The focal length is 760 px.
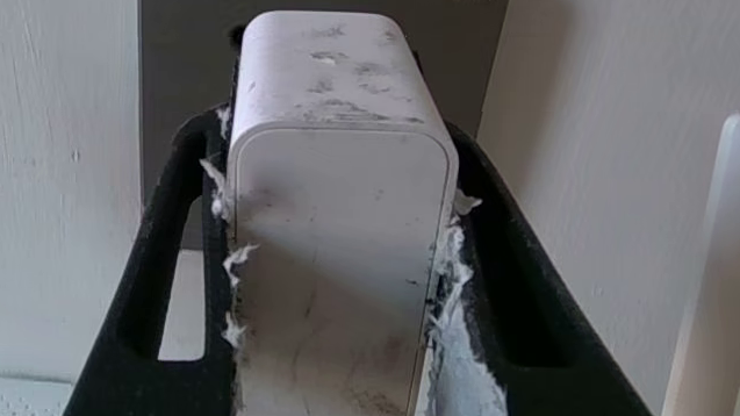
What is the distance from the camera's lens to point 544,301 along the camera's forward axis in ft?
0.306

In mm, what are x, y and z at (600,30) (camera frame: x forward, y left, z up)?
(193, -55, 44)

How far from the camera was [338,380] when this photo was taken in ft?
0.372

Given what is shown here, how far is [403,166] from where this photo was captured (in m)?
0.098

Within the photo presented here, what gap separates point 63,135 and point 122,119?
0.71 inches

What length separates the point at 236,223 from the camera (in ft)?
0.327

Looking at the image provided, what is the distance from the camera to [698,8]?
0.633ft

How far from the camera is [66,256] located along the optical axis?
0.219m

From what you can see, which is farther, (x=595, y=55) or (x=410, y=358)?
(x=595, y=55)

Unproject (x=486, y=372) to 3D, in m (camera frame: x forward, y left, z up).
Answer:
(0.085, -0.012, -0.018)

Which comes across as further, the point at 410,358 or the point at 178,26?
the point at 178,26

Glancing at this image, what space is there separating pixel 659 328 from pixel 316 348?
0.168m

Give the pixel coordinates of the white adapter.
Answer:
(339, 238)

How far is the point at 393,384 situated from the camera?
0.115 m

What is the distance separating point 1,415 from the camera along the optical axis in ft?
0.766

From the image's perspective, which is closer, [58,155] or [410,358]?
[410,358]

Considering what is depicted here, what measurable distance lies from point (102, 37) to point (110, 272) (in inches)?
3.00

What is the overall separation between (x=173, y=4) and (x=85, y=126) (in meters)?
0.047
